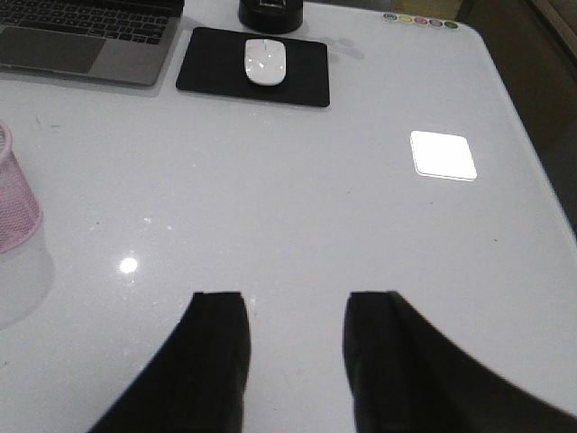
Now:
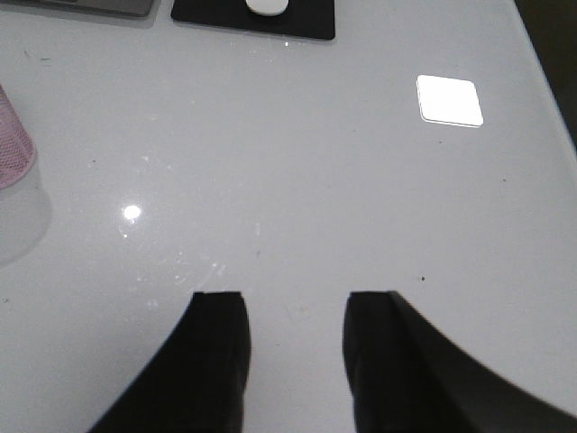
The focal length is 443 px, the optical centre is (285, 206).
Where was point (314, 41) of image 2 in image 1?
[309, 107]
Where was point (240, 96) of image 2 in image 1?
[239, 159]
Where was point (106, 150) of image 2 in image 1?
[110, 212]
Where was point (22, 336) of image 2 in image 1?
[19, 401]
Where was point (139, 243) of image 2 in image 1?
[138, 304]
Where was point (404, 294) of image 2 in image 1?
hidden
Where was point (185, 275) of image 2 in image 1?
hidden
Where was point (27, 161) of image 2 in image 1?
[33, 223]
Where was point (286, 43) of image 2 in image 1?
[283, 109]
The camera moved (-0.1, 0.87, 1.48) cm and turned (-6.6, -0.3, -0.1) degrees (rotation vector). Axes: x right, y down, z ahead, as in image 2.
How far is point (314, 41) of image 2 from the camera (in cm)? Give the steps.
Match in image 1: (309, 107)
Lens distortion: small
Without the rotation = (309, 107) rotated by (6.6, 0.3, 0.1) degrees = (312, 52)
Shift in y = 52 - 41 = 11 px
Pixels from centre = 52 - 206 = -154 px
Depth = (focal length · move down - pixels from centre · move ahead) / shift = (443 · 0.87 - (-154) · 1.48) / 11 = (385.41 - (-227.92)) / 11 = 613.33 / 11 = 55.8 cm
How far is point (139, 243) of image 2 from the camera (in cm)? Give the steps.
Match in image 1: (138, 304)
Lens distortion: small
Without the rotation = (138, 304) rotated by (6.6, 0.3, 0.1) degrees = (143, 251)
Shift in y = 251 - 243 = 8 px, too small to triangulate
Depth ≈ 38.8 cm
